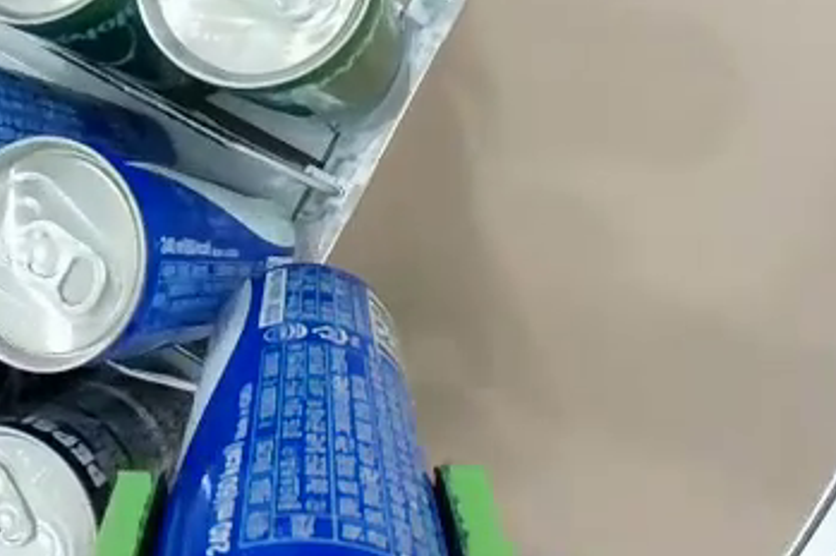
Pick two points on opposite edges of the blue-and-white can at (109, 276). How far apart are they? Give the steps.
True size ~ 4.6 cm
Endpoints: (84, 363), (144, 163)
Size in pixels = sqrt((144 - 84)**2 + (363 - 163)**2) = 209 px
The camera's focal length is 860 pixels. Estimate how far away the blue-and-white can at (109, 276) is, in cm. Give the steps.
Distance from the camera = focal length * true size / size in pixels = 860 * 4.6 / 209 = 18.9 cm
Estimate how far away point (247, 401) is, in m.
0.144
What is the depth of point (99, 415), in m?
0.236
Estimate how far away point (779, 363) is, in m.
0.293
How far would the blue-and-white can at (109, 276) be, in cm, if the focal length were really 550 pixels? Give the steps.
Distance from the camera = focal length * true size / size in pixels = 550 * 4.6 / 209 = 12.1 cm
